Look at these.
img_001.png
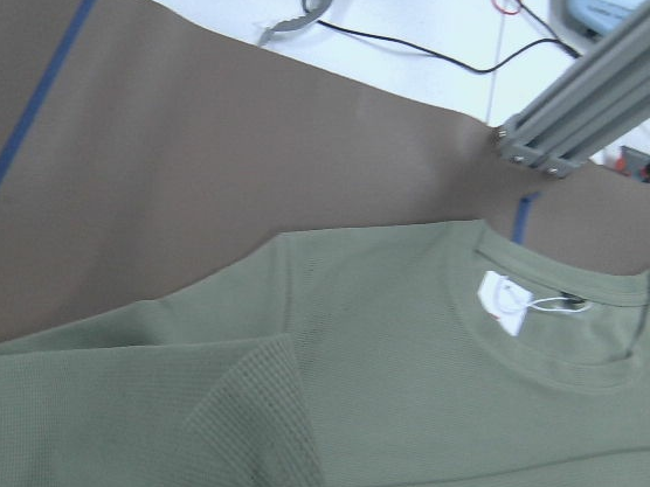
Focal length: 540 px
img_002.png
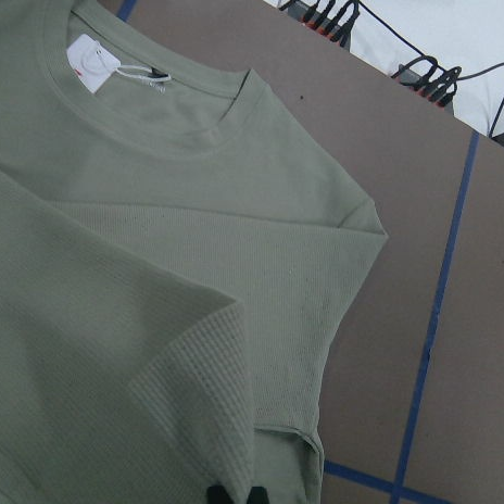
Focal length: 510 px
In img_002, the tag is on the left.
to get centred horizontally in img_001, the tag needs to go left.
